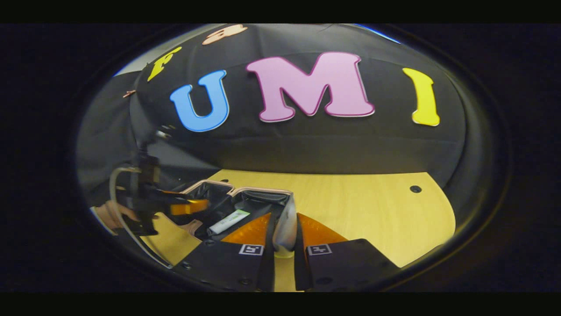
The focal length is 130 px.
Seen from the camera, the spot at pixel 360,109 lies at a depth of 30.0 cm.
The range from the camera to the spot at pixel 301,227 is 10.9 cm.
From the lens, the spot at pixel 349,84 is about 25.6 cm away.
Judging by eye, the spot at pixel 229,167 is 67.0 cm from the camera.
Along the optical axis, the spot at pixel 175,134 is offset behind the spot at pixel 329,115 by 13.2 cm.
A string stretched from the spot at pixel 349,84 to the spot at pixel 329,115 would measure 13.7 cm.
